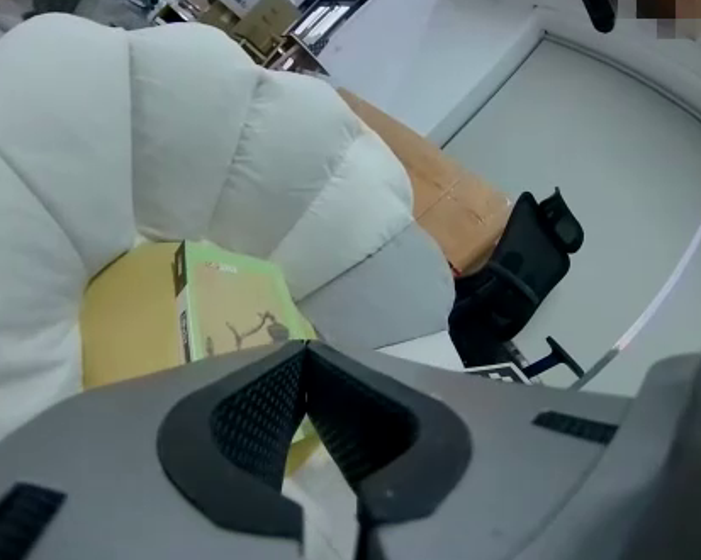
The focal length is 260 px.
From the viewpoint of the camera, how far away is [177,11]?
1.023 meters

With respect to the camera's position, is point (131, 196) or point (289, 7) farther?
point (289, 7)

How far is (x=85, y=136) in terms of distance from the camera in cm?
12.6

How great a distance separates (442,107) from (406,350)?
5.492 feet

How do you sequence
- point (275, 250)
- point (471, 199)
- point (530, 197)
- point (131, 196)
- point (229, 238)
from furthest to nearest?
1. point (471, 199)
2. point (530, 197)
3. point (275, 250)
4. point (229, 238)
5. point (131, 196)

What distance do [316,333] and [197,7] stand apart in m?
3.732

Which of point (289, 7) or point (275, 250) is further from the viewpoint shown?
point (289, 7)

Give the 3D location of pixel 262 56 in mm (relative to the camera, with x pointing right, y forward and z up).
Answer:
(-664, 1488, 1798)

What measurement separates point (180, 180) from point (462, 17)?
2586mm

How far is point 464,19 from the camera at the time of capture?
4.556 feet

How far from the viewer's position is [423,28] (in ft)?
5.137

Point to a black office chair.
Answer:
(518,272)

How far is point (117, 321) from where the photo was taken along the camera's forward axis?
0.178 meters

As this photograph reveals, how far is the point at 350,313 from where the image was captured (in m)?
0.445

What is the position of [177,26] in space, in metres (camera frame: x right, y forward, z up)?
(-0.205, 0.169, 0.306)

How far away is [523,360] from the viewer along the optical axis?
122.1 centimetres

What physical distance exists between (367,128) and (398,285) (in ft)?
0.997

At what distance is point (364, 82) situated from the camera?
177.9cm
